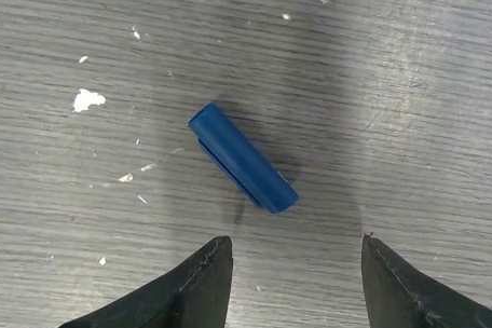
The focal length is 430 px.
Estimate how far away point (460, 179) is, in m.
0.151
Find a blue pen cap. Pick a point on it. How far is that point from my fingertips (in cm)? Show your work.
Where the fingertips would meet: at (293, 244), depth ≈ 14.9 cm
Blue pen cap: at (222, 140), depth ≈ 13.2 cm
Forward = object depth - fingertip depth = 13.2 - 14.9 = -1.7 cm
Right of the fingertips ≈ -2.2 cm
Down from the fingertips ≈ -3.4 cm
Distance = √(forward² + right² + down²) = √((-1.7)² + (-2.2)² + (-3.4)²) = 4.4 cm
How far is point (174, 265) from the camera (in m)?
0.164
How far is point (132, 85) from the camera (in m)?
0.132
